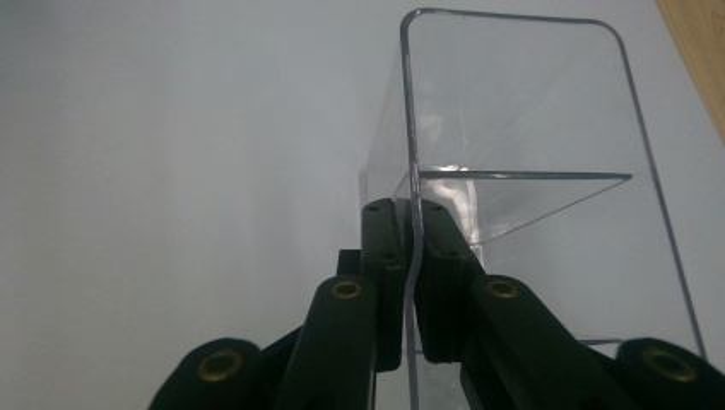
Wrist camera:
1. Where along the depth axis is pixel 219,224, counting from the camera, in cm?
17.5 cm or so.
2. Where along the depth axis is pixel 41,123, counting from the camera, in cm?
17.4 cm or so.
3. Where along the depth axis is pixel 96,111, counting from the camera, in cm?
18.1 cm or so.
